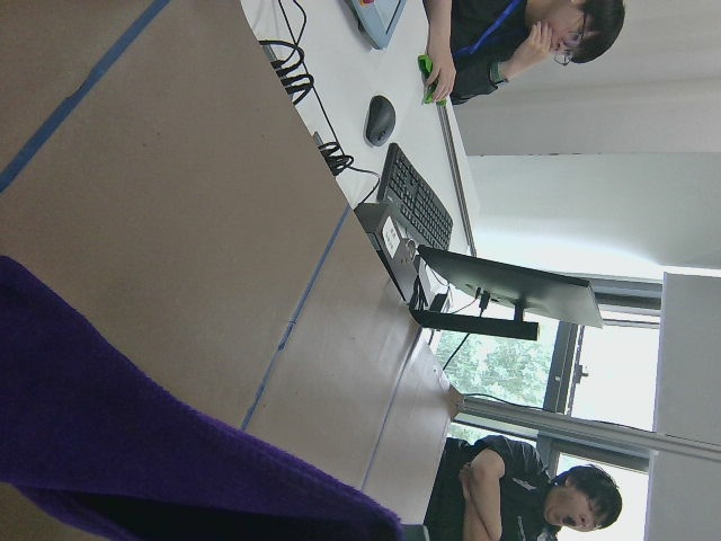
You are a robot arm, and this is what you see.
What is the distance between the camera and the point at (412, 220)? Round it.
Approximately 129 cm

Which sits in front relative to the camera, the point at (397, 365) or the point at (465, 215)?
The point at (397, 365)

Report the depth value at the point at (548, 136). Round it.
Approximately 240 cm

